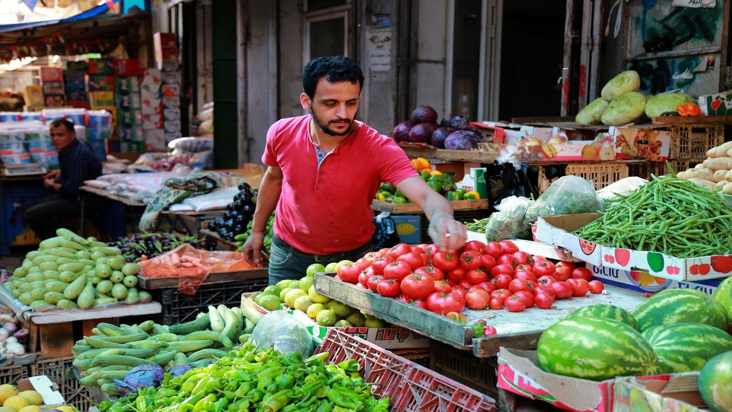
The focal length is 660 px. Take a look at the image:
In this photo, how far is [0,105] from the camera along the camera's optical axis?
16.2 metres

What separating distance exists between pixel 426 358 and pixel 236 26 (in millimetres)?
8027

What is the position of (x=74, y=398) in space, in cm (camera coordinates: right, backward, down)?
(-191, -434, 126)

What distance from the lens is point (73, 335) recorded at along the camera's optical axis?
4.70m

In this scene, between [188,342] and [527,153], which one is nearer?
[188,342]

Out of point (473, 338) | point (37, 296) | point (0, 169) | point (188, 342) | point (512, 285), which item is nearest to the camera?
point (473, 338)

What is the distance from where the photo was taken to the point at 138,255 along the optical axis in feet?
18.5

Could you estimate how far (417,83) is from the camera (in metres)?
8.33

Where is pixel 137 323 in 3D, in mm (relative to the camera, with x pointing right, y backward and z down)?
(-1765, -5113, 908)

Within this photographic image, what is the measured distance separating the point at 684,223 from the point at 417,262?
1.19 m

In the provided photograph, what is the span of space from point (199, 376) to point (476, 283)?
1246 millimetres

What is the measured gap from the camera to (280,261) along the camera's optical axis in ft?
13.1

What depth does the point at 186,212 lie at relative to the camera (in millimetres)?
6965

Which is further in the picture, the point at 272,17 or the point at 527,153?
the point at 272,17

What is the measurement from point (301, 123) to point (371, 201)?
23.2 inches

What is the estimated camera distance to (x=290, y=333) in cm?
305

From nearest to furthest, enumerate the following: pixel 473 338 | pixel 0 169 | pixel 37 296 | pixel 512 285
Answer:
pixel 473 338 → pixel 512 285 → pixel 37 296 → pixel 0 169

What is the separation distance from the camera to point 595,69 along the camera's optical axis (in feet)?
22.2

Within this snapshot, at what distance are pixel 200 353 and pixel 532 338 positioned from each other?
6.03ft

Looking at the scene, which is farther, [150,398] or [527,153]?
[527,153]

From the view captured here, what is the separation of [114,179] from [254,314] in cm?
558

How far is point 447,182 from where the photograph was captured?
241 inches

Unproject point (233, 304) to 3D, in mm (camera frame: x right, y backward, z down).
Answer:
(-1054, -5281, 783)
